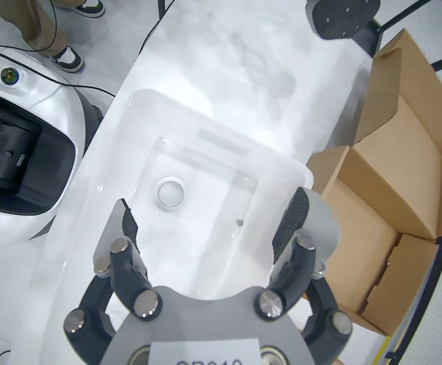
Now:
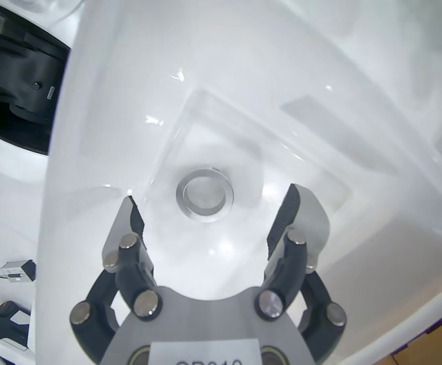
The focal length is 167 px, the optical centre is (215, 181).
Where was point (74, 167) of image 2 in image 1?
[75, 190]
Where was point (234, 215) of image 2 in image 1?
[191, 208]
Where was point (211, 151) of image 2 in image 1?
[171, 168]
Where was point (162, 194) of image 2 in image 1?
[141, 201]
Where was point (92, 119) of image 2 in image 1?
[94, 157]
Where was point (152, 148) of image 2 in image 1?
[134, 171]
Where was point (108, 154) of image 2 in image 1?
[103, 178]
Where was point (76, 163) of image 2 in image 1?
[78, 186]
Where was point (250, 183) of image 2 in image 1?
[197, 185]
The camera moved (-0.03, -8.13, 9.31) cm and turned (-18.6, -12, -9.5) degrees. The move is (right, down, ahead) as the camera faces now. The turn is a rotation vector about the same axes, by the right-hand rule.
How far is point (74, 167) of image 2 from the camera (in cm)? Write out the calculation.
Same point in image 1: (75, 190)
Lens distortion: small
Corrected for the turn = (75, 190) rotated by (18.6, 12, 9.5) degrees = (125, 118)
Shift in x = 125 - 74 = 51 px
Pixels from centre = 125 - 215 = -90 px
Depth = (focal length * move right - pixels from centre * move ahead) / shift = (167 * (-0.03) - (-90) * 9.31) / 51 = (-5.01 - (-837.9)) / 51 = 832.89 / 51 = 16.3 cm
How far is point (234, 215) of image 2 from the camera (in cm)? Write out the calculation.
Same point in image 1: (191, 208)
Lens distortion: small
Corrected for the turn = (191, 208) rotated by (18.6, 12, 9.5) degrees = (227, 152)
Shift in y = 152 - 215 = -63 px
Pixels from centre = 152 - 181 = -29 px
Depth = (focal length * move down - pixels from centre * move ahead) / shift = (167 * (-8.13) - (-29) * 9.31) / (-63) = (-1357.71 - (-269.99)) / (-63) = -1087.72 / (-63) = 17.3 cm
